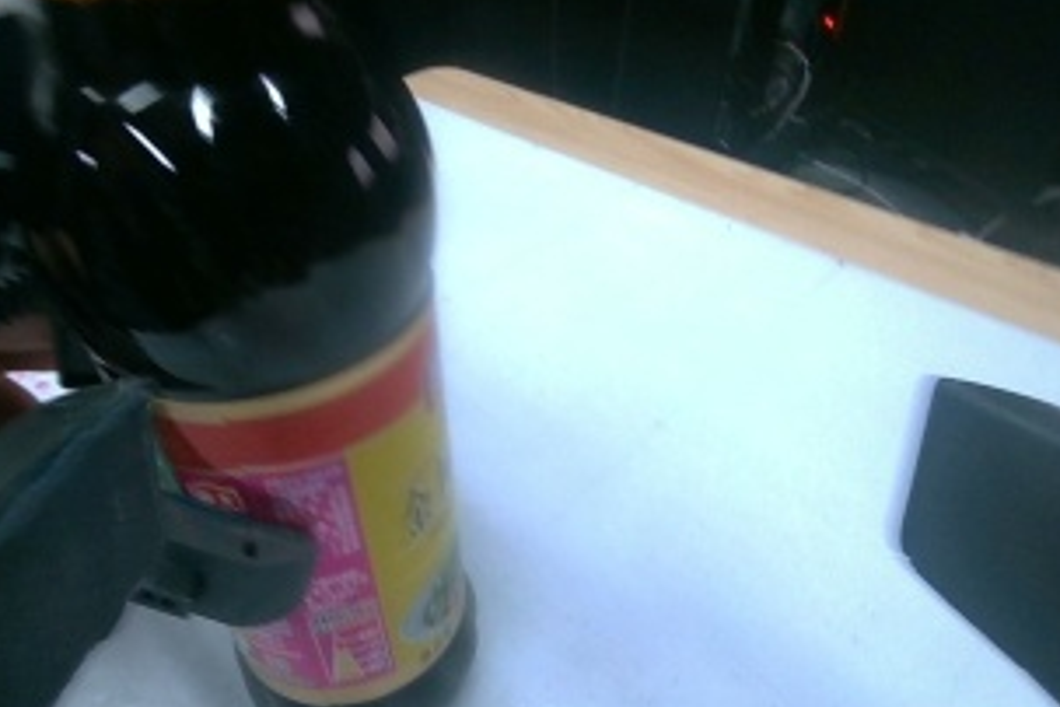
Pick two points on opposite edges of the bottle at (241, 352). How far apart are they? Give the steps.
Physical size ≈ 5.2 cm
Opposite edges: (107, 366), (431, 334)
Apparent size = sqrt((431 - 107)^2 + (366 - 334)^2) = 326 px
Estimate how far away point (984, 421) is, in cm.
7.8
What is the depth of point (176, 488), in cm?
13.3
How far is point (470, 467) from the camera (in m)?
0.277
